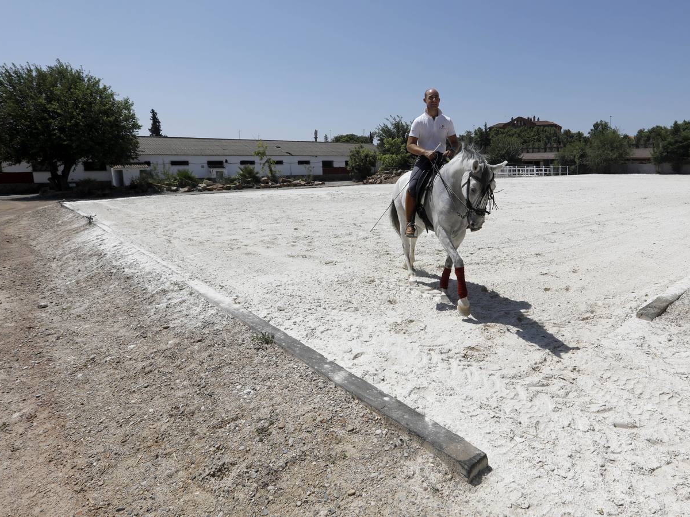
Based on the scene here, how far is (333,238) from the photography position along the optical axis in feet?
35.2

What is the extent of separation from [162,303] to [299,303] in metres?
2.02

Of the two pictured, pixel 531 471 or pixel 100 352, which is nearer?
pixel 531 471

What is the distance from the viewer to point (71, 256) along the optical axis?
401 inches

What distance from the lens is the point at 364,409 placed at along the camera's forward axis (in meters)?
3.37

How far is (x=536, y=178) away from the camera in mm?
36614

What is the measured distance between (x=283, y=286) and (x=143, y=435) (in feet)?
10.8

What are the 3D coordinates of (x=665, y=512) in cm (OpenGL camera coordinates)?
(179, -142, -223)

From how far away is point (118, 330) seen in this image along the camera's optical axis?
18.6 feet

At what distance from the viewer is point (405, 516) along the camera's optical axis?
95.2 inches

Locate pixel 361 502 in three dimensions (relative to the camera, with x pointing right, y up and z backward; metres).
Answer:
(0.11, -1.49, -2.56)

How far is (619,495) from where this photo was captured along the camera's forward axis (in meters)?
2.37

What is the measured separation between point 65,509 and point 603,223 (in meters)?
12.9

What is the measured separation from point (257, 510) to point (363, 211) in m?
14.3

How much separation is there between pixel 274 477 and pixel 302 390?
0.92 m

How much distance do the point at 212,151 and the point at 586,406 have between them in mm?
50149

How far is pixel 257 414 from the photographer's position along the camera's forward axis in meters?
3.51

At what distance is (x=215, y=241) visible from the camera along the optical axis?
34.3 ft

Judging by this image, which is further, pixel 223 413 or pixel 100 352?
pixel 100 352

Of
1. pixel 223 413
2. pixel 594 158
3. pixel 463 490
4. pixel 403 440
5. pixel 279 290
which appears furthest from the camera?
pixel 594 158

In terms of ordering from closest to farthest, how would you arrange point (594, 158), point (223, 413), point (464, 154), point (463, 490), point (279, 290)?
point (463, 490) < point (223, 413) < point (464, 154) < point (279, 290) < point (594, 158)

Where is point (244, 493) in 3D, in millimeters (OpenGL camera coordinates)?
(-646, -1519, -2771)

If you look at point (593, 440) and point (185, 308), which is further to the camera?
point (185, 308)
